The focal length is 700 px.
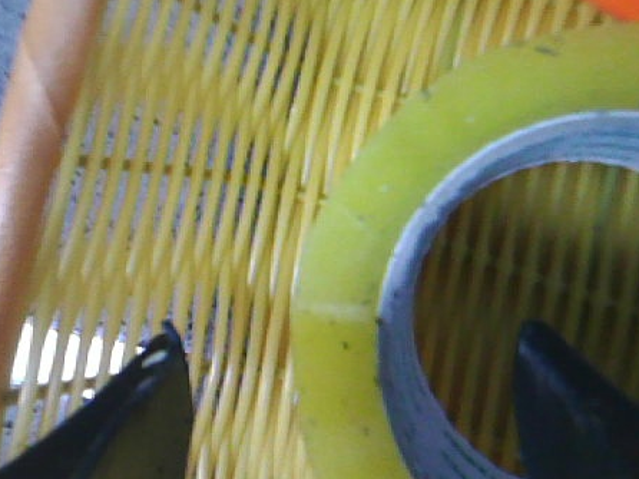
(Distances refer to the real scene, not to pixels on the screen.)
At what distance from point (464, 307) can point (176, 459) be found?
9.4 cm

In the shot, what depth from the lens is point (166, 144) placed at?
159 mm

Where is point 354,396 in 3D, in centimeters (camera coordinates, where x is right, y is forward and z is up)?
(0.6, 12.9, -2.8)

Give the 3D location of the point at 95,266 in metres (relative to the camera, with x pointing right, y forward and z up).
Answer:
(-0.047, 0.150, -0.005)

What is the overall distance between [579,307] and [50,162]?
0.13 meters

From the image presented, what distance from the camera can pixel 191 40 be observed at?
15.9 centimetres

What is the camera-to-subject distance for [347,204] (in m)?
0.13

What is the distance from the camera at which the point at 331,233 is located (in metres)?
0.13

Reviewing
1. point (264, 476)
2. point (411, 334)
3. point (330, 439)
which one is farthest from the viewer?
point (264, 476)

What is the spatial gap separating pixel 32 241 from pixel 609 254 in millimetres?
132

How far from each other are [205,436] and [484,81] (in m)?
0.11

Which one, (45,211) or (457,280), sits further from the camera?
(457,280)

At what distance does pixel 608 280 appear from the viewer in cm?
17.2

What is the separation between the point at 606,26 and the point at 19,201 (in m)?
0.12

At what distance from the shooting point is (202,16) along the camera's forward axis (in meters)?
0.16

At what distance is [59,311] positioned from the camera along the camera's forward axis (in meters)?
0.14

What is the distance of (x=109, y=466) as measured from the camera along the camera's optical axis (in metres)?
0.08

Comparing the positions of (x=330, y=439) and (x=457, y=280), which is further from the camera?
(x=457, y=280)

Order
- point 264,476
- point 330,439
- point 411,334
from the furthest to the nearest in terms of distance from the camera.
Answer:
point 264,476 > point 411,334 > point 330,439

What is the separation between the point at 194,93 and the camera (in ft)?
0.53

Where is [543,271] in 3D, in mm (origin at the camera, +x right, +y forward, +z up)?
(56, 176, -8)

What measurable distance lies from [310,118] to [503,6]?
0.191ft

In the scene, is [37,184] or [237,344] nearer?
[37,184]
